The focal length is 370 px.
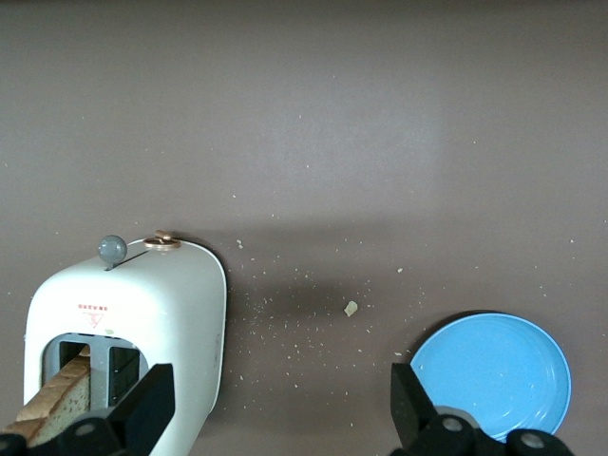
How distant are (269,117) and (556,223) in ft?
1.177

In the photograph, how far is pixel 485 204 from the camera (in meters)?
0.430

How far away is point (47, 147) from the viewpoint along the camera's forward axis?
17.09 inches

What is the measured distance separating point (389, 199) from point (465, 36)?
0.196 meters

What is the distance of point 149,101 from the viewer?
0.424 metres

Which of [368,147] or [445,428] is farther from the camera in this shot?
[368,147]

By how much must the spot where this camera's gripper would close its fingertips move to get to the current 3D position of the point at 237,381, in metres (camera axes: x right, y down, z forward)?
(-0.078, 0.129, 0.304)

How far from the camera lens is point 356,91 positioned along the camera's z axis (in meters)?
0.416

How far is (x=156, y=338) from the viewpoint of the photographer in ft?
0.964

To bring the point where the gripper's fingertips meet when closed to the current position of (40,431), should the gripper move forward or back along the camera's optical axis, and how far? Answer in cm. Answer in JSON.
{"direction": "forward", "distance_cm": 8.6}

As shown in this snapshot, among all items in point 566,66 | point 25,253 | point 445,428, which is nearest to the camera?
point 445,428

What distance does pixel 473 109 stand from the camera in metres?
0.415

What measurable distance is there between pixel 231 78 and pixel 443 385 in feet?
1.472

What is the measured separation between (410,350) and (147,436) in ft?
1.266

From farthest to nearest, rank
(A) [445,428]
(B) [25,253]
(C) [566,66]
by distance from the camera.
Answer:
(B) [25,253] → (C) [566,66] → (A) [445,428]

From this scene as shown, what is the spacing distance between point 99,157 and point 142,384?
38.5 cm

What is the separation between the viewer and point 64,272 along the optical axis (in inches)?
11.81

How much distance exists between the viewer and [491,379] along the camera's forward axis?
1.491 ft

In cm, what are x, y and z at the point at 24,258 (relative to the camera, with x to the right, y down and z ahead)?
(-35.2, 3.4, 45.4)

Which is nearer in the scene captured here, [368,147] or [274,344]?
[368,147]

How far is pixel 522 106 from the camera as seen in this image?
413 mm

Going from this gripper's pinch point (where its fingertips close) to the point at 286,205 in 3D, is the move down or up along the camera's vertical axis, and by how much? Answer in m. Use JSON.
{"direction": "up", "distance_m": 0.093}

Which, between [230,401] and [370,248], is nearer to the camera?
[370,248]

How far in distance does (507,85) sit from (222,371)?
1.580 ft

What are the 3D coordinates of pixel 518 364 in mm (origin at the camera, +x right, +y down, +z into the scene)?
(260, 163, 450)

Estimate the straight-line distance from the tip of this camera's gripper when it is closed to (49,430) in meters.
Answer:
0.212

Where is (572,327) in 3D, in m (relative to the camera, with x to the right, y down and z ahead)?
(0.325, 0.117, 0.447)
